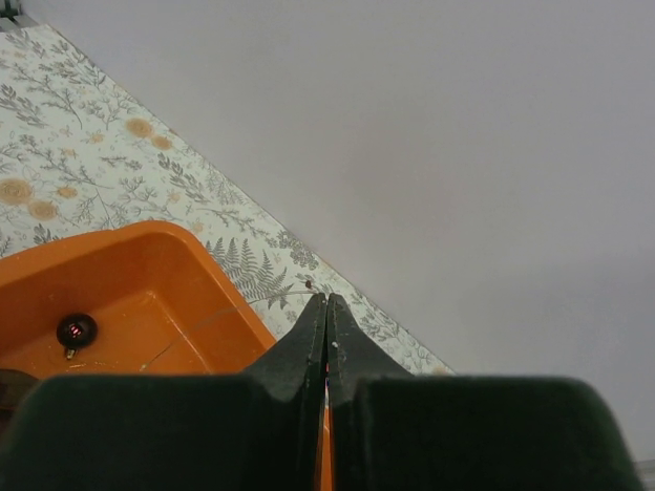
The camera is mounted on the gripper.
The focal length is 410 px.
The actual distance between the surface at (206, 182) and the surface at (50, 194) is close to 0.205 m.
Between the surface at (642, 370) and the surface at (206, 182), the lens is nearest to the surface at (642, 370).
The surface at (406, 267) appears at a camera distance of 0.588 m.
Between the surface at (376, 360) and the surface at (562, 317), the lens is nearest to the surface at (376, 360).
